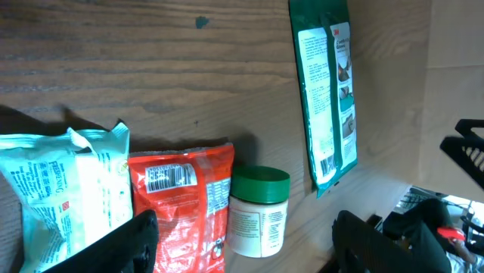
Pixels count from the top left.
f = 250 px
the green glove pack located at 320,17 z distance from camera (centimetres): 34.2
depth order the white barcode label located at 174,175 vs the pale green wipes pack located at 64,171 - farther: white barcode label
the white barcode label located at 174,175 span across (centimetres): 2.1
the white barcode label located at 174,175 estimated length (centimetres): 4.2
